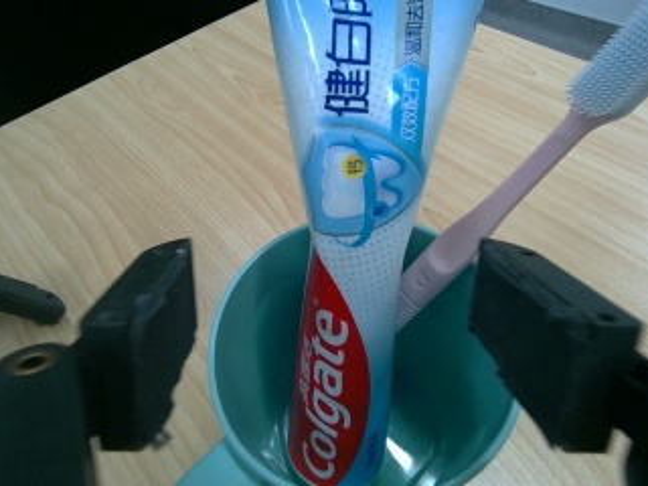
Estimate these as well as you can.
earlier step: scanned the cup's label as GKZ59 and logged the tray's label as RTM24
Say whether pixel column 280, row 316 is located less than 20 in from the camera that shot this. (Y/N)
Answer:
Y.
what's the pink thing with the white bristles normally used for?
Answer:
brushing teeth
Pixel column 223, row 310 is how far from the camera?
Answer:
5.2 in.
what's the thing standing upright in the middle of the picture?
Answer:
a tube of toothpaste
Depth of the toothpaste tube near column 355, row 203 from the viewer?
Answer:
4.1 in.
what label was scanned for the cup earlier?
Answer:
GKZ59
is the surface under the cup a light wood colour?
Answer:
yes, it is
